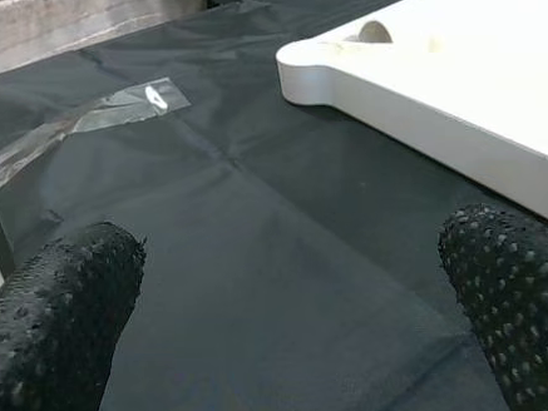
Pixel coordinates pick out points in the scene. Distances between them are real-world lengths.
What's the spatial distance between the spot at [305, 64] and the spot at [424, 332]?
Around 8.9 inches.
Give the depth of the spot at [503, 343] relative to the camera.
3.3 inches, roughly.
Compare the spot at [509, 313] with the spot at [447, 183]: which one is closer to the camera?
Closer: the spot at [509, 313]
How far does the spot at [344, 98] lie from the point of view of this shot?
14.1 inches.
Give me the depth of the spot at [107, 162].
Somewhere near 13.6 inches.
